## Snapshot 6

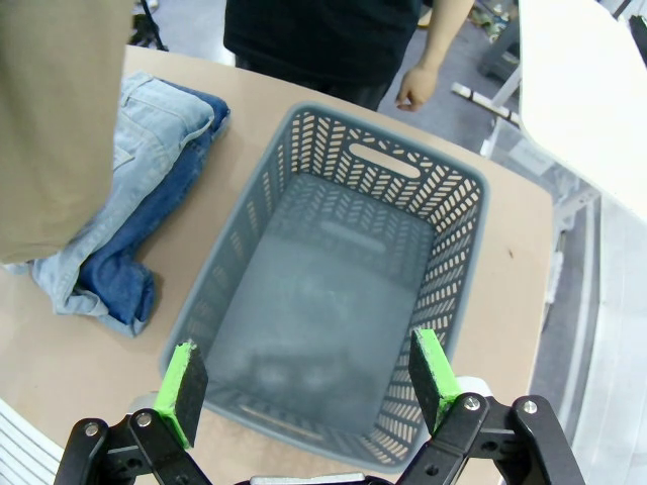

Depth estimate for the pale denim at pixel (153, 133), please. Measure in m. 0.357m
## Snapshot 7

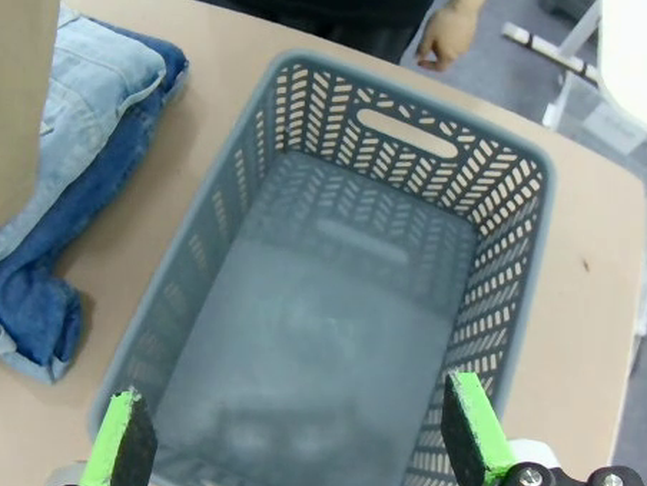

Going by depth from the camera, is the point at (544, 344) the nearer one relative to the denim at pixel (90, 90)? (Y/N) N
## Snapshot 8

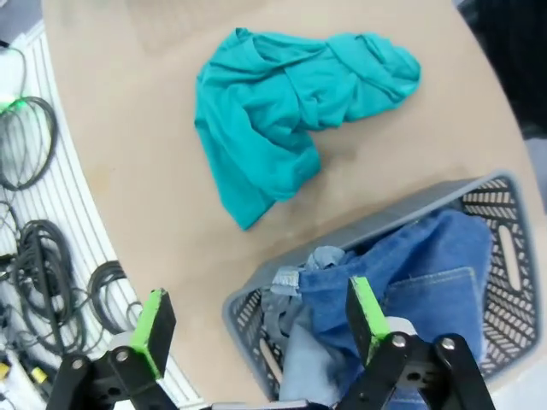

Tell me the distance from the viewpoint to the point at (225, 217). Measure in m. 0.381m
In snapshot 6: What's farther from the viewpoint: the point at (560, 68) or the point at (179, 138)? The point at (560, 68)
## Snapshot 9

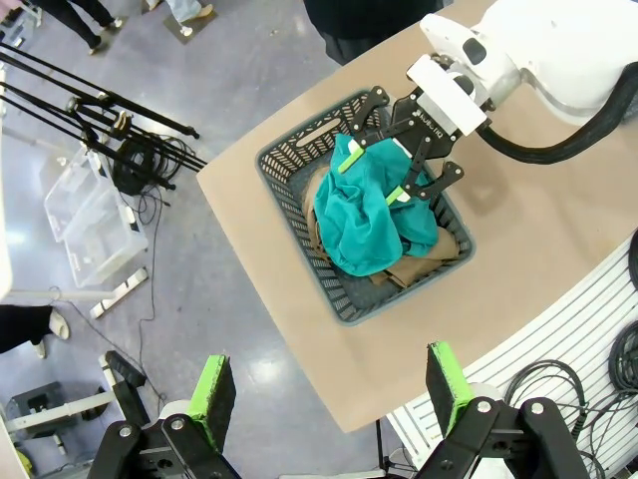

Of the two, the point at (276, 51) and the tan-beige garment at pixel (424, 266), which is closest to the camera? The tan-beige garment at pixel (424, 266)
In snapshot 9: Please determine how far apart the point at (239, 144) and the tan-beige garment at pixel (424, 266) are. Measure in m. 0.437m
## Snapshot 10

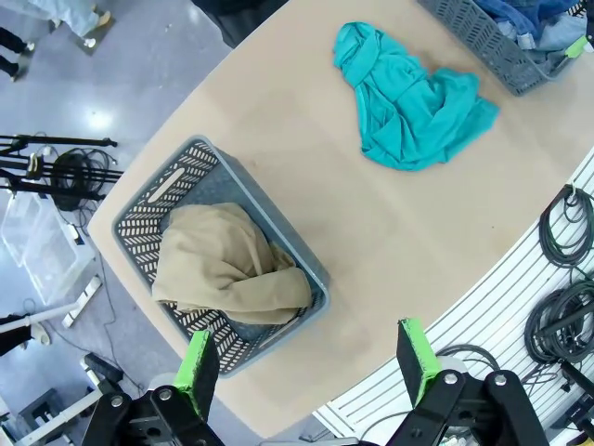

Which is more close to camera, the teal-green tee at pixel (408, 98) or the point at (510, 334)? The teal-green tee at pixel (408, 98)
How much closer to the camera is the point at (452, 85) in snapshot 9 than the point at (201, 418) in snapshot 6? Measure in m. 0.093m
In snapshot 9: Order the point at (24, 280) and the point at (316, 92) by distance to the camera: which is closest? The point at (316, 92)
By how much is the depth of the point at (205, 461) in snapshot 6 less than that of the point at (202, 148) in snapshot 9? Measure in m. 1.406m
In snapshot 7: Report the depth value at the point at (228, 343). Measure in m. 0.403m
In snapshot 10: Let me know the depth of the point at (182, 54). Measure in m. 1.511m
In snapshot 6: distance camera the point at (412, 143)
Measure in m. 0.358m
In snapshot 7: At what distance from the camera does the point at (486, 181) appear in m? 0.410m
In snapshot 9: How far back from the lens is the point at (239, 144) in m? 0.708m
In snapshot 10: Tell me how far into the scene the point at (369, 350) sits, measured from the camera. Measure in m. 0.545m
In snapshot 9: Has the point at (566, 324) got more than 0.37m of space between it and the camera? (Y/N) Y
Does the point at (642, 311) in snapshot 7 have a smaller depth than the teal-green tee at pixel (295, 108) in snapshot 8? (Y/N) N
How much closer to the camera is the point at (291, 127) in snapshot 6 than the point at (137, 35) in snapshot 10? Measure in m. 1.205m
